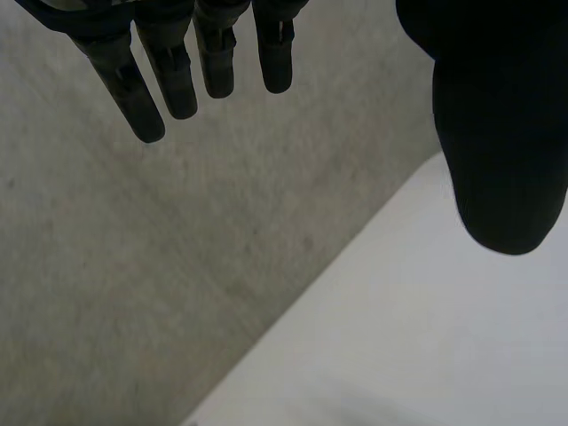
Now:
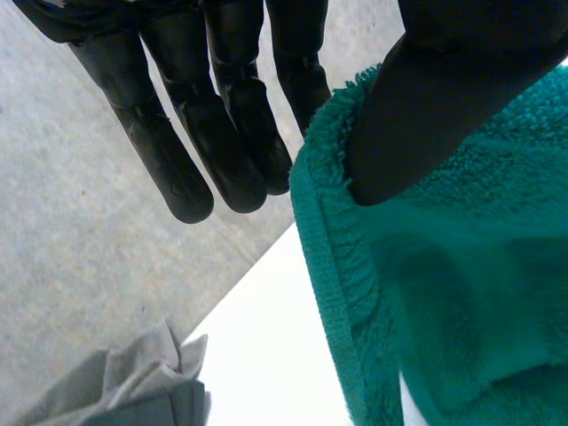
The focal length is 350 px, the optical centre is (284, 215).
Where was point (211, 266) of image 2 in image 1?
[212, 342]
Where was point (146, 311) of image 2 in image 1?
[140, 393]
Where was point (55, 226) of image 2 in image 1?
[52, 300]
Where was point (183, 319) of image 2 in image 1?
[179, 402]
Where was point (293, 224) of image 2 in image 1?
[300, 296]
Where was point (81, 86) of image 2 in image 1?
[92, 159]
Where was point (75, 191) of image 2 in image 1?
[77, 263]
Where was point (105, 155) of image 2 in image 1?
[110, 227]
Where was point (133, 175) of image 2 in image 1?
[137, 246]
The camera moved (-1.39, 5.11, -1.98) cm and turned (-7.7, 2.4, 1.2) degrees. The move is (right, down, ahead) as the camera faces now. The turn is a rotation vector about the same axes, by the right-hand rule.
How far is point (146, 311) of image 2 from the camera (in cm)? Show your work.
Match in image 1: (140, 393)
Lens distortion: small
Corrected for the turn = (140, 393) rotated by (7.7, -2.4, -1.2) degrees = (135, 343)
Shift in y = 343 - 311 = 32 px
Pixels from centre = 343 - 215 = 128 px
Depth = (focal length * move down - pixels from centre * move ahead) / shift = (350 * 5.11 - 128 * (-1.98)) / 32 = (1788.5 - (-253.44)) / 32 = 2041.94 / 32 = 63.8 cm
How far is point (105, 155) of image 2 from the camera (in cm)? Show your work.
Match in image 1: (110, 227)
Lens distortion: small
Corrected for the turn = (110, 227) rotated by (7.7, -2.4, -1.2) degrees = (90, 183)
Shift in y = 183 - 155 = 28 px
Pixels from centre = 183 - 215 = -32 px
Depth = (focal length * move down - pixels from centre * move ahead) / shift = (350 * 5.11 - (-32) * (-1.98)) / 28 = (1788.5 - 63.36) / 28 = 1725.14 / 28 = 61.6 cm
